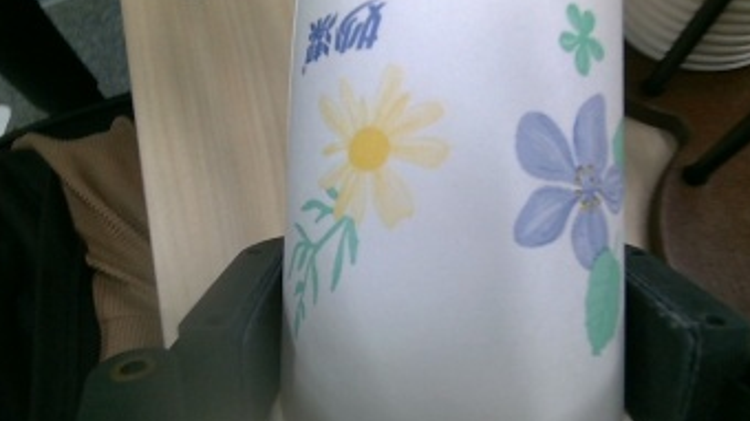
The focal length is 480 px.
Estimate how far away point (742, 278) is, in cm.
15.8
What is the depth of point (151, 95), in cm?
21.8
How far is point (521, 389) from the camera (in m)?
0.054
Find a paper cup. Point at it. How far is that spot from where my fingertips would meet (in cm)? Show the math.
Where the fingertips would meet: pixel (433, 267), depth ≈ 11.2 cm
Paper cup: pixel (451, 404), depth ≈ 5.3 cm
Ahead = object depth - fingertip depth = 5.3 - 11.2 = -5.9 cm
Right of the fingertips ≈ -0.3 cm
Down from the fingertips ≈ 1.2 cm
Distance = sqrt(ahead^2 + right^2 + down^2) = sqrt((-5.9)^2 + (-0.3)^2 + 1.2^2) = 6.0 cm
